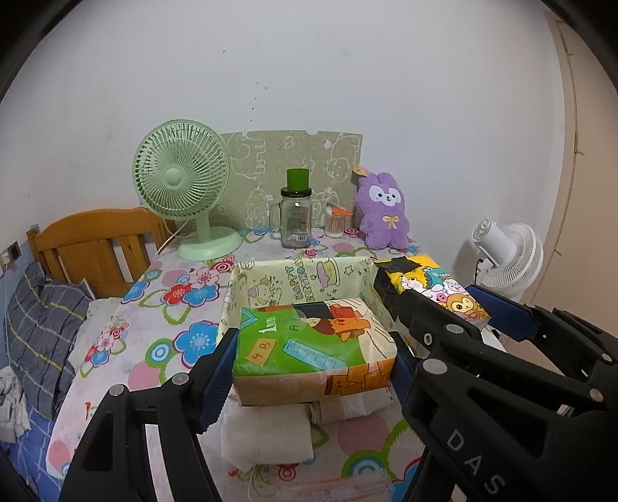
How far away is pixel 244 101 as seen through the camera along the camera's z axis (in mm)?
491

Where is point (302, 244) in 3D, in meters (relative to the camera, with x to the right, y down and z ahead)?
(-0.021, -0.061, 0.567)

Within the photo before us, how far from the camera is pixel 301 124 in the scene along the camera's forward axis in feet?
1.784

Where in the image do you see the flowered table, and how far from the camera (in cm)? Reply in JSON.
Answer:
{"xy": [162, 309], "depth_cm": 36.3}

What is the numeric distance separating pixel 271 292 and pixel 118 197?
0.672m

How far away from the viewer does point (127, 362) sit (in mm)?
257

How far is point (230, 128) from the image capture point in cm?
52.8

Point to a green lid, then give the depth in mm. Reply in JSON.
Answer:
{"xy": [297, 179], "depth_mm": 500}

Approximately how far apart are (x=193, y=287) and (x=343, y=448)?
38.1 cm

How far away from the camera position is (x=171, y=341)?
306 millimetres

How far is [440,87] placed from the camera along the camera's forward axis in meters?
0.479

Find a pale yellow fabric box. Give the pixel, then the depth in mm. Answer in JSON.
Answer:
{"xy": [270, 278], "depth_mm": 326}

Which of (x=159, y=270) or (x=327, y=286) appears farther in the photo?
(x=159, y=270)

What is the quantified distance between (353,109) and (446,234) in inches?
20.91

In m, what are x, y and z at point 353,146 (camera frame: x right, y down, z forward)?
(0.116, -0.341, 0.585)

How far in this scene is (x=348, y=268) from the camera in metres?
0.339

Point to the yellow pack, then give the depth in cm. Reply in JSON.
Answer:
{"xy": [437, 286], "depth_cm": 13.0}

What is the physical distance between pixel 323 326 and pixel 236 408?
18.5 cm

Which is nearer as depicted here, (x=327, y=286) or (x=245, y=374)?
(x=245, y=374)

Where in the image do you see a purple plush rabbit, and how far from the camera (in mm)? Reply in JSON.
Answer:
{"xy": [384, 211], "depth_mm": 562}

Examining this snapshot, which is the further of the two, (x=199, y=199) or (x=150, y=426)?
(x=199, y=199)

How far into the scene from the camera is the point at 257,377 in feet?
0.274

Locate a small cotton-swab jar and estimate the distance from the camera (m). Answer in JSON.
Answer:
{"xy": [334, 222], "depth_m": 0.612}
